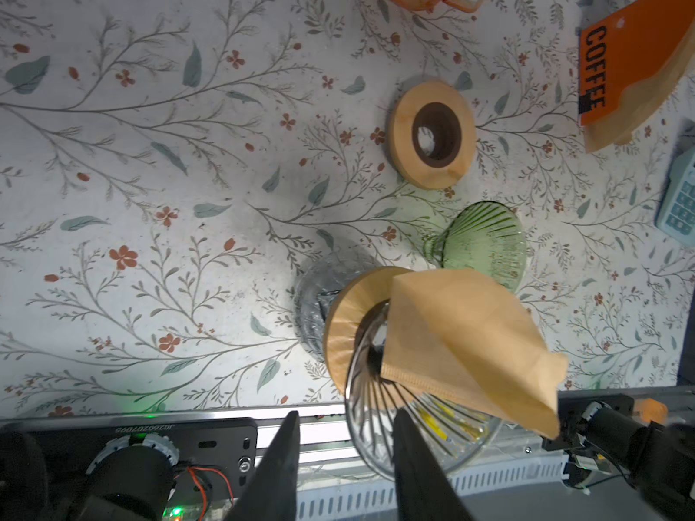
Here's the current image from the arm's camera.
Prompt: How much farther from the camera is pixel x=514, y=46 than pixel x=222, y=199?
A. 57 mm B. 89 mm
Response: B

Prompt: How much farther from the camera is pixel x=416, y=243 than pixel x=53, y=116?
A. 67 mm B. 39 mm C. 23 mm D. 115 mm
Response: D

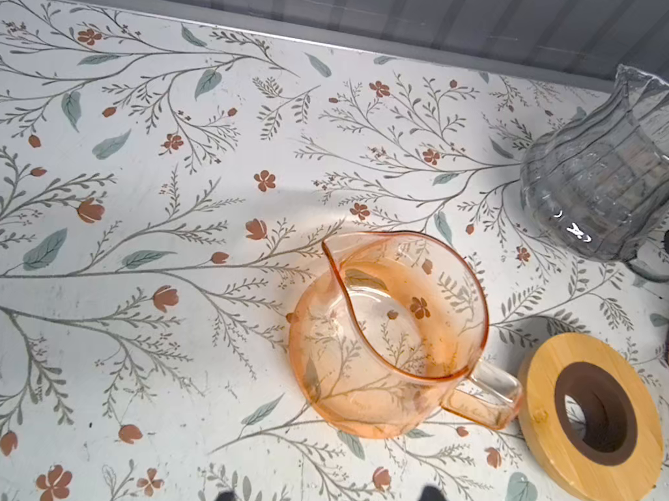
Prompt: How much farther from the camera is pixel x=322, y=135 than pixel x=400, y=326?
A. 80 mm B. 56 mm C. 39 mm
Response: B

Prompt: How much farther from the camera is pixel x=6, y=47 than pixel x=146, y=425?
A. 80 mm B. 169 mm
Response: A

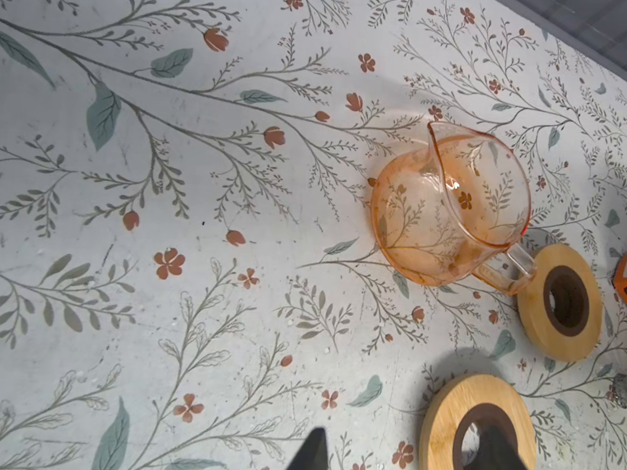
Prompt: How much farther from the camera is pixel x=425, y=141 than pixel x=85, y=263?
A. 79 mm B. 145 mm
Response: A

